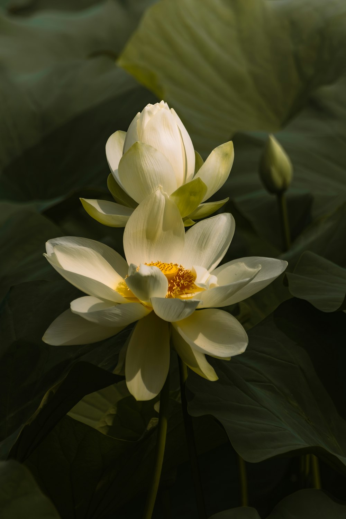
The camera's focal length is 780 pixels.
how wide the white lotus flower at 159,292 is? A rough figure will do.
~20 centimetres.
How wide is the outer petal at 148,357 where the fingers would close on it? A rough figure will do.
~4 centimetres.
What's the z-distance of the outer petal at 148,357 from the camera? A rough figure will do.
~66 centimetres.
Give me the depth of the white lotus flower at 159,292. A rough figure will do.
~64 centimetres.
